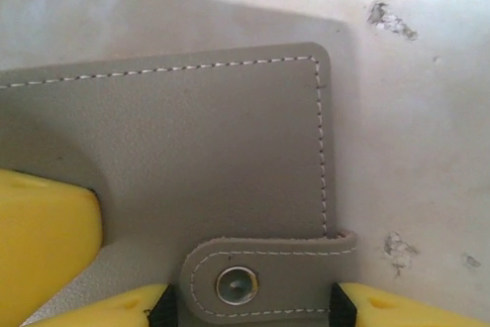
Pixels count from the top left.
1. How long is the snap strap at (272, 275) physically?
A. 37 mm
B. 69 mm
A
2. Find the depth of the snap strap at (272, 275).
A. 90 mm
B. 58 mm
A
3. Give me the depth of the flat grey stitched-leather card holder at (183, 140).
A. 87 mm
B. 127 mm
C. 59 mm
A
